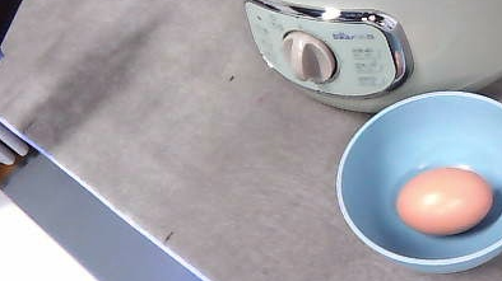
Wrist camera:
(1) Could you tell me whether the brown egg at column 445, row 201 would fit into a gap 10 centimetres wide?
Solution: yes
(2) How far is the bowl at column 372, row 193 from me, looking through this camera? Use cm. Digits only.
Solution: 38.5
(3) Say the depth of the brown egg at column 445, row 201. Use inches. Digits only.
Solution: 14.0
